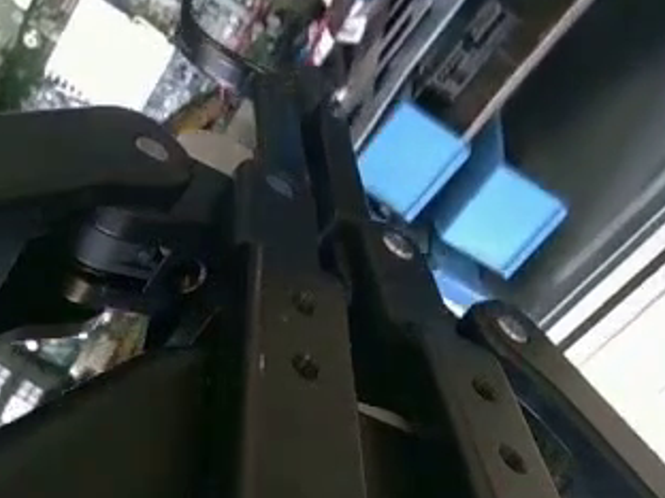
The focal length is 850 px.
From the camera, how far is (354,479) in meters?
0.077

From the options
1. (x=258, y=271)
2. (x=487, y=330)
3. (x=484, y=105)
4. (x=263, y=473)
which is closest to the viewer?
(x=263, y=473)

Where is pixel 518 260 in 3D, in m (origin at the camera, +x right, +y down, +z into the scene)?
(0.048, 0.003, 0.226)

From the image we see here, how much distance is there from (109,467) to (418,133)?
0.494 feet

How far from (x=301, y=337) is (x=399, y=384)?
19mm

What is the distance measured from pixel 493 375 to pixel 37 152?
5.9 cm

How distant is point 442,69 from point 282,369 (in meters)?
0.138

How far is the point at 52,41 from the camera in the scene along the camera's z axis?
35.4cm

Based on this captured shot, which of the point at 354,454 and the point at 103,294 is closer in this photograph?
the point at 354,454

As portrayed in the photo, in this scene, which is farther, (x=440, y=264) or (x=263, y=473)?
(x=440, y=264)

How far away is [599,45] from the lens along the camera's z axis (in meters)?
0.295

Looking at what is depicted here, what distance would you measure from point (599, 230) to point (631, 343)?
0.212m

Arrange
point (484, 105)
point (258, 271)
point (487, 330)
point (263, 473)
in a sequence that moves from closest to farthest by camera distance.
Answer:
point (263, 473), point (258, 271), point (487, 330), point (484, 105)

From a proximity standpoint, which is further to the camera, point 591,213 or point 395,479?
point 591,213

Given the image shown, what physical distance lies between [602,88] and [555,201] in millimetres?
81

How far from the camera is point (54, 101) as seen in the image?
36.9 cm

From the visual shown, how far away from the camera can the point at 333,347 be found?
90 mm

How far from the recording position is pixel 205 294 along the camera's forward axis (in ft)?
0.342

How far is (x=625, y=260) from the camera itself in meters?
0.212

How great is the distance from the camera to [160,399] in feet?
0.271

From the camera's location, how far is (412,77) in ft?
0.701

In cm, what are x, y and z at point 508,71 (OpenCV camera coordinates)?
(4.2, -4.3, 20.4)

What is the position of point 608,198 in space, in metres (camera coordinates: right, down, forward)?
(0.076, -0.014, 0.241)
